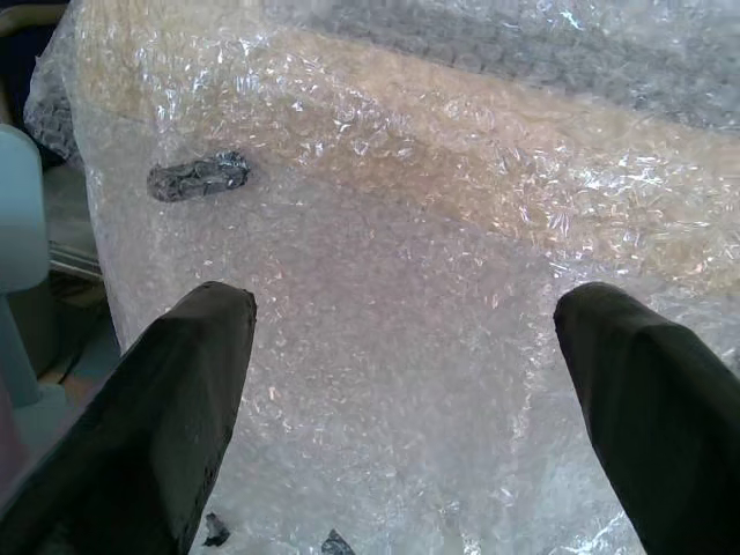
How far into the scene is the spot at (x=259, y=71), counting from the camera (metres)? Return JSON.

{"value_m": 0.205}

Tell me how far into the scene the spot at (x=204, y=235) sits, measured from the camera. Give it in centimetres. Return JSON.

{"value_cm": 24.7}

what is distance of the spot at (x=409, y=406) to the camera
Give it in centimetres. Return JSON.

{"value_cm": 24.1}

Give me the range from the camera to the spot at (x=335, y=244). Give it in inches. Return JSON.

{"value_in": 8.8}

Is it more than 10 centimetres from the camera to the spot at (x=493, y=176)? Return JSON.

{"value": true}

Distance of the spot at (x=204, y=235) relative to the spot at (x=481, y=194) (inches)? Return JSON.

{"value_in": 5.7}

